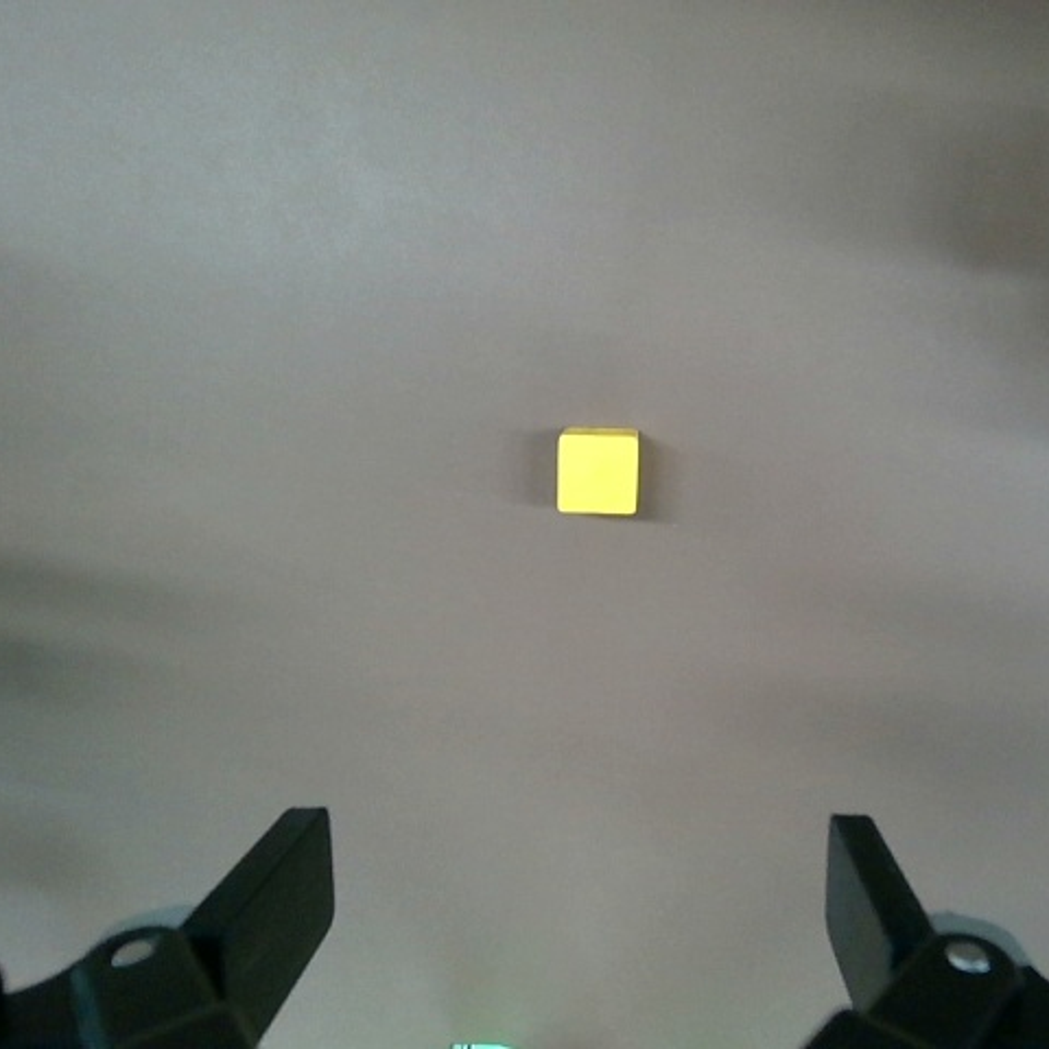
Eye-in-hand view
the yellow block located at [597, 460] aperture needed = 4.9 cm.
